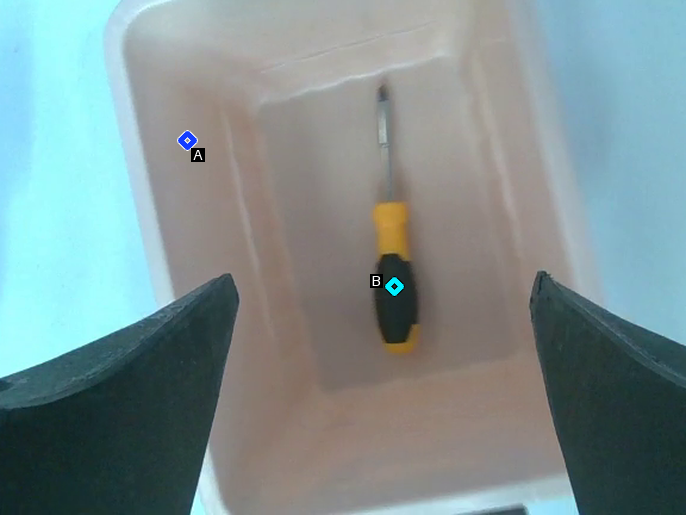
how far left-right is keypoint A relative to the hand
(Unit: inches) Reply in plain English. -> Around 4.7 inches left.
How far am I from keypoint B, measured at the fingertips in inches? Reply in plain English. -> The fingertips are 8.7 inches from keypoint B.
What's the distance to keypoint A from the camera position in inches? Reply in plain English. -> Somewhere near 12.0 inches.
